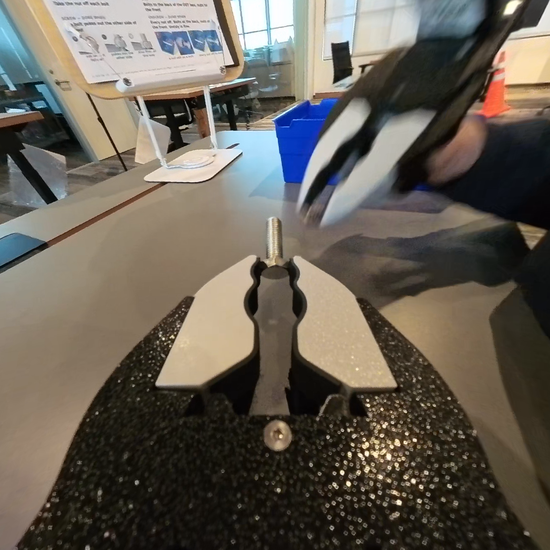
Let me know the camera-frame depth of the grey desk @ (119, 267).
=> The grey desk @ (119, 267) is at a depth of 11.3 inches.
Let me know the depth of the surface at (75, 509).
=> The surface at (75, 509) is at a depth of 1.7 inches.
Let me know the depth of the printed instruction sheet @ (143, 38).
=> The printed instruction sheet @ (143, 38) is at a depth of 16.0 inches.
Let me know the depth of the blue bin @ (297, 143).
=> The blue bin @ (297, 143) is at a depth of 14.9 inches.
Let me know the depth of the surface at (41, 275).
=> The surface at (41, 275) is at a depth of 11.4 inches.
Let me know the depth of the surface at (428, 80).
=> The surface at (428, 80) is at a depth of 6.2 inches.
